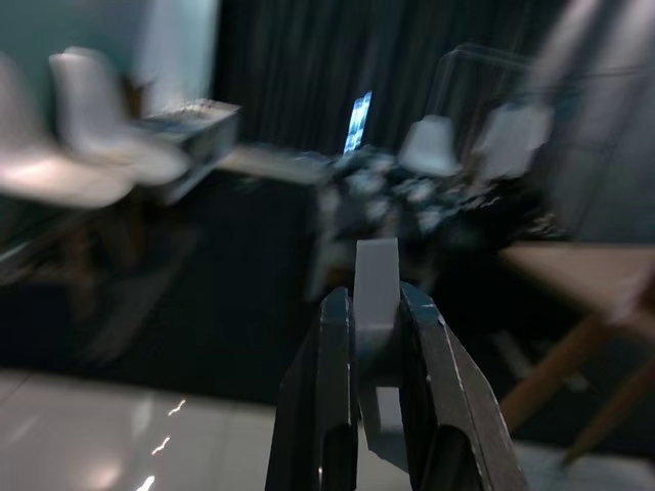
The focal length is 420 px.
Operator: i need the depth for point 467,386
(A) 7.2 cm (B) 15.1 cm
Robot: (A)
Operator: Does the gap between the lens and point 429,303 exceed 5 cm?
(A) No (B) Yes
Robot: (B)
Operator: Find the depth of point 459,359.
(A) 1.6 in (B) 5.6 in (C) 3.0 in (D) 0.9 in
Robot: (C)
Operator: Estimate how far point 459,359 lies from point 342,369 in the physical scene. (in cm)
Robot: 2.2 cm
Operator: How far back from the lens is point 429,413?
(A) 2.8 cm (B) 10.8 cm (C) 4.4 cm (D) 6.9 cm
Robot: (D)
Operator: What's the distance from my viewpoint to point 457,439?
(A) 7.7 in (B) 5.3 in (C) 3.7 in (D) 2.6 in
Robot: (D)
